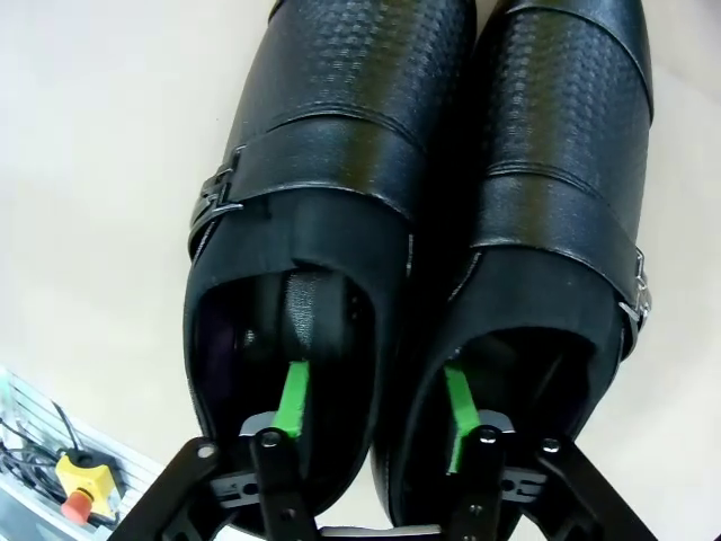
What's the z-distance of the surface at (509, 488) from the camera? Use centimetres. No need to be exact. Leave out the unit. 9
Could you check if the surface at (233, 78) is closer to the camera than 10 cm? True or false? False.
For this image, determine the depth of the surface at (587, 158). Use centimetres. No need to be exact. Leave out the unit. 10
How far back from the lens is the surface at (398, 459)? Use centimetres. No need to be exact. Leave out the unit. 11
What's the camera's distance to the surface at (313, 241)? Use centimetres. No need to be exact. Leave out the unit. 9
